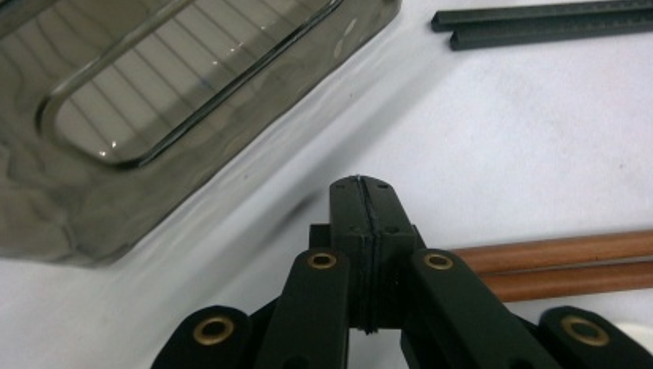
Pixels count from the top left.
- What's farther from the viewpoint: pixel (599, 289) or pixel (42, 168)?
- Pixel (599, 289).
- What's farther from the viewpoint: the brown chopsticks at (563, 262) or pixel (222, 165)?
- Pixel (222, 165).
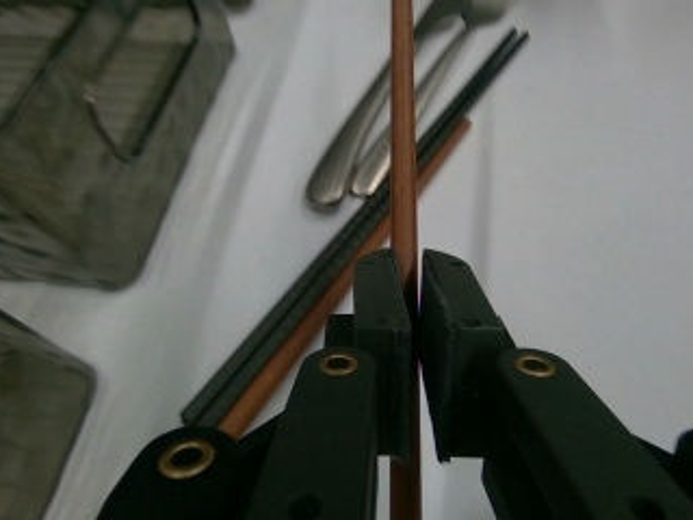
- What's farther from the viewpoint: pixel (514, 319) or pixel (678, 135)?
- Pixel (678, 135).
- What's farther from the viewpoint: pixel (146, 174) or pixel (527, 53)?
- Pixel (527, 53).
